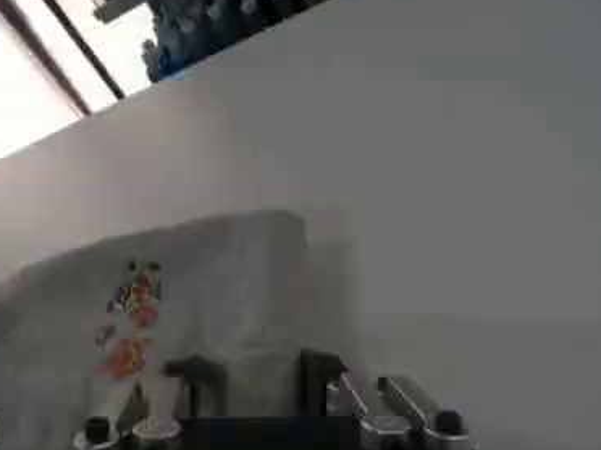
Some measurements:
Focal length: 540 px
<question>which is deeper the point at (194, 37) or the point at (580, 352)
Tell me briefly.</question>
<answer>the point at (194, 37)</answer>
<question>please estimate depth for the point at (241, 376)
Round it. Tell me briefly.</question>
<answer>Estimated at 22 cm.</answer>
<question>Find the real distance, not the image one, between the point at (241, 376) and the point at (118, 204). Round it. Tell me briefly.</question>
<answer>Straight line: 24 cm.</answer>
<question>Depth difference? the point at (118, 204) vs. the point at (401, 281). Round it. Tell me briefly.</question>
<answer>By about 17 cm.</answer>
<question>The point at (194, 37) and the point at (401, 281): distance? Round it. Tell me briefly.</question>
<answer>~116 cm</answer>
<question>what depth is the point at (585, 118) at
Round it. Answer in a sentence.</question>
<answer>The point at (585, 118) sits about 26 cm away.</answer>
